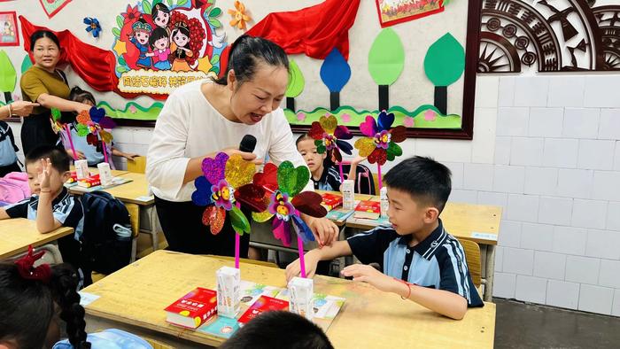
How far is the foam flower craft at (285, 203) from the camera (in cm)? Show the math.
Endpoints: (289, 161), (289, 246)
Physical size ≈ 25.0 cm
Size in pixels = 246 − 161 = 85 px
Focal length ≈ 460 px
Distance from the camera = focal length × physical size ÷ size in pixels = 460 × 25.0 ÷ 85 = 135.3 cm
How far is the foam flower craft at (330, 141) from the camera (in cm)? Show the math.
Endpoints: (312, 122), (342, 161)
Physical size ≈ 30.1 cm
Size in pixels = √((342 − 312)² + (161 − 122)²) = 49 px
Distance from the camera = focal length × physical size ÷ size in pixels = 460 × 30.1 ÷ 49 = 282.6 cm
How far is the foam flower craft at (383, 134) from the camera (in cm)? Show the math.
Endpoints: (381, 111), (381, 165)
Physical size ≈ 30.7 cm
Size in pixels = 165 − 111 = 54 px
Distance from the camera = focal length × physical size ÷ size in pixels = 460 × 30.7 ÷ 54 = 261.5 cm
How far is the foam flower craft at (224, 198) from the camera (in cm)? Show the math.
Endpoints: (217, 153), (217, 234)
Physical size ≈ 24.3 cm
Size in pixels = 234 − 153 = 81 px
Distance from the camera = focal length × physical size ÷ size in pixels = 460 × 24.3 ÷ 81 = 138.0 cm
